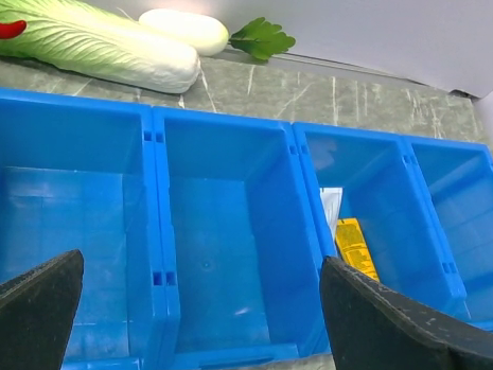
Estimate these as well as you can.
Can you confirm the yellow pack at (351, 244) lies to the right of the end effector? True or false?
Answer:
True.
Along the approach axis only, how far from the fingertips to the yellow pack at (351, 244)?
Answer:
Roughly 22.8 centimetres.
